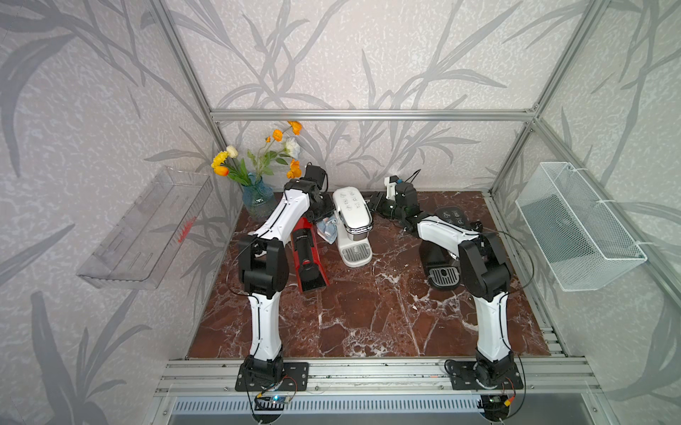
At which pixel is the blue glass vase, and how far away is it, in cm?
(254, 195), 105.1 cm
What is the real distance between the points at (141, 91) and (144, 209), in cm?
31.0
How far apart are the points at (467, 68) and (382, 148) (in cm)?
40.8
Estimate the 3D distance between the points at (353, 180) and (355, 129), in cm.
26.7
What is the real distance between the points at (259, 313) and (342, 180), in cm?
75.8
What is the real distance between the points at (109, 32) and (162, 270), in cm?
56.4
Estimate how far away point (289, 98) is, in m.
0.934
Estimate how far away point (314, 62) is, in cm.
84.7
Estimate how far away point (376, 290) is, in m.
0.926
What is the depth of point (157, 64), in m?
0.741
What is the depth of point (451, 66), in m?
0.860
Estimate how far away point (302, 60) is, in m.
0.845
